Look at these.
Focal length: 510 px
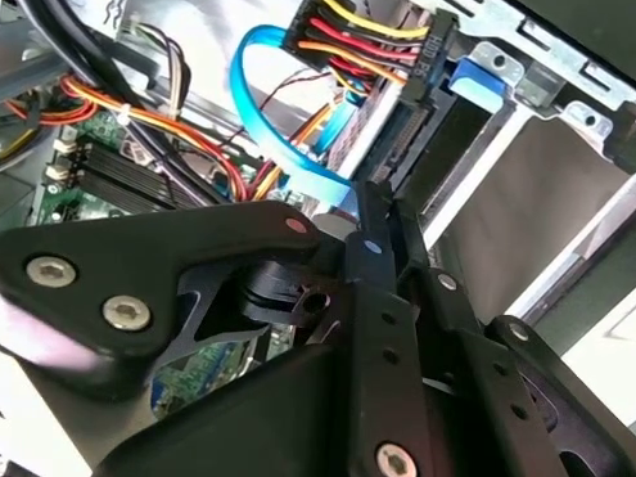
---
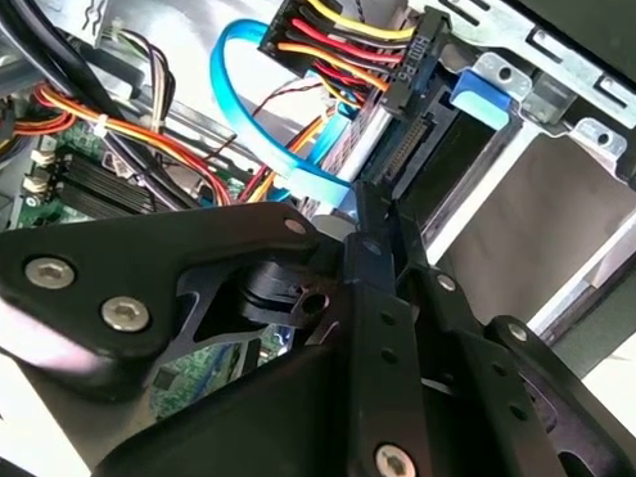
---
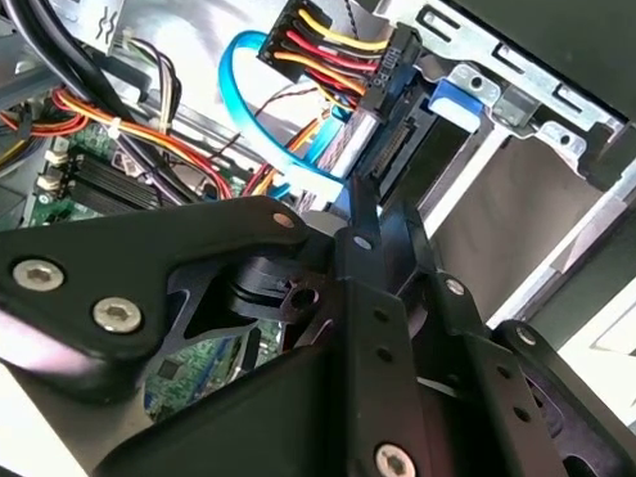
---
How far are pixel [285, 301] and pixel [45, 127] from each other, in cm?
24.6
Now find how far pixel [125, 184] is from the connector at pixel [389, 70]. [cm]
24.6
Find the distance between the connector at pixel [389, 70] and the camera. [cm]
13.5
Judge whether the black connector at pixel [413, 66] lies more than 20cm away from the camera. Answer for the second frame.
Nope.
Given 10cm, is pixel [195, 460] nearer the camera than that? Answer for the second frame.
Yep.
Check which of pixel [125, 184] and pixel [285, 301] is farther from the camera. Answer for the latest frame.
pixel [125, 184]
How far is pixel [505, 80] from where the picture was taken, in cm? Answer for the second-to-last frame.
13.7
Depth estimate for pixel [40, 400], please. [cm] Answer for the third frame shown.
6.7
